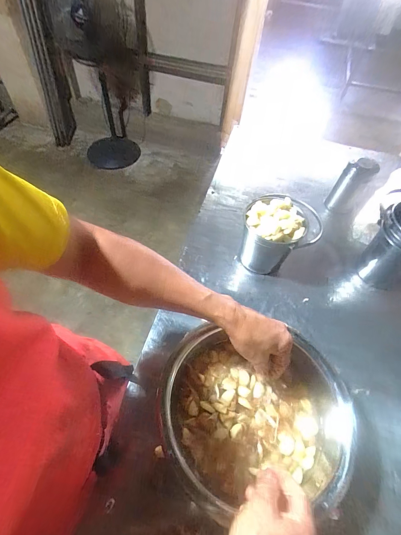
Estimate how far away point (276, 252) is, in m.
0.588
